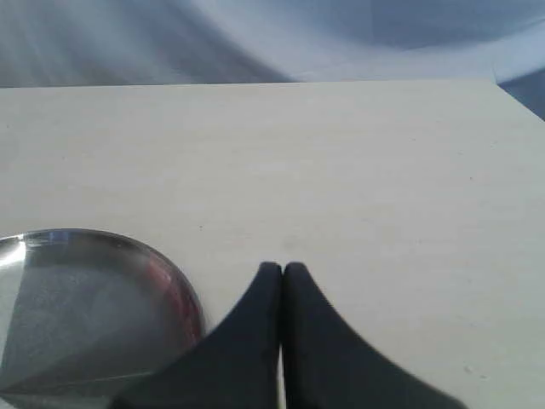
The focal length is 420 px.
Q1. Determine whether pixel (131, 72) is positioned at a distance of less than 50 cm from the camera. Write 1 for yes and 0 for no.
A1. 0

Q2. I want to know how far pixel (442, 181) is from the camera. Round it.
A2. It's about 44 cm away.

Q3. i need the depth for pixel (410, 87)
Round it.
A3. Estimated at 63 cm.

Q4. Distance from camera to pixel (467, 73) minus distance to pixel (76, 334): what is it? Round it.
A4. by 50 cm

Q5. Pixel (277, 189) or pixel (158, 267), farther from camera?
A5. Looks like pixel (277, 189).

Q6. Find the real distance, not the image one, between pixel (158, 267) and pixel (131, 72). Round it.
A6. Roughly 55 cm in a straight line.

